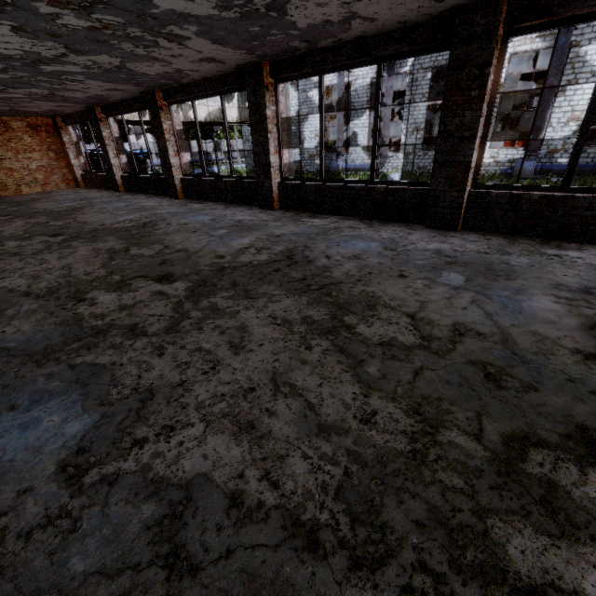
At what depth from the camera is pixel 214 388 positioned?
87.0 inches

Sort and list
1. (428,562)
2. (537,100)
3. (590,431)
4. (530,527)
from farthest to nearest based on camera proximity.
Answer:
(537,100) → (590,431) → (530,527) → (428,562)

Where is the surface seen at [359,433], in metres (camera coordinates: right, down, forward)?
(0.38, 0.83, 1.82)

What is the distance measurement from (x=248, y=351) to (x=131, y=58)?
22.2 feet

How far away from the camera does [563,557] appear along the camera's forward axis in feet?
4.10

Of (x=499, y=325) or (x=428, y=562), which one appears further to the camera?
(x=499, y=325)

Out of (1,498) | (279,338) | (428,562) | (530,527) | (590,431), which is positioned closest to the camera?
(428,562)

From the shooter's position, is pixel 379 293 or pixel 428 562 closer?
pixel 428 562

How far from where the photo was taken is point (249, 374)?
7.64ft

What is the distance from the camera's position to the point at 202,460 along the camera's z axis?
5.61ft

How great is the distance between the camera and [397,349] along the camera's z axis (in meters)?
2.52

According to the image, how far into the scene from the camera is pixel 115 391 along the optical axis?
2.23m

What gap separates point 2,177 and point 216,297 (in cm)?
1699

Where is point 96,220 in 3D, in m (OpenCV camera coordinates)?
(-5.35, -2.06, 7.91)

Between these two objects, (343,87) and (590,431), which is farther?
(343,87)

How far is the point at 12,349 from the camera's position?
2777 millimetres

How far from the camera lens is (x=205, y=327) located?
2.97 metres

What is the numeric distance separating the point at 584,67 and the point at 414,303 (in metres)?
23.2

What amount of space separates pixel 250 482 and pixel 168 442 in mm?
598

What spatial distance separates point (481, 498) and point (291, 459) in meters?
0.97

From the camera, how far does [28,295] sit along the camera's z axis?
3.84m

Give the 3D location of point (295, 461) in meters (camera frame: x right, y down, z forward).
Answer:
(-0.01, 0.92, 1.68)

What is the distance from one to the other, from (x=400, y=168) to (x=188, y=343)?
25.7 meters
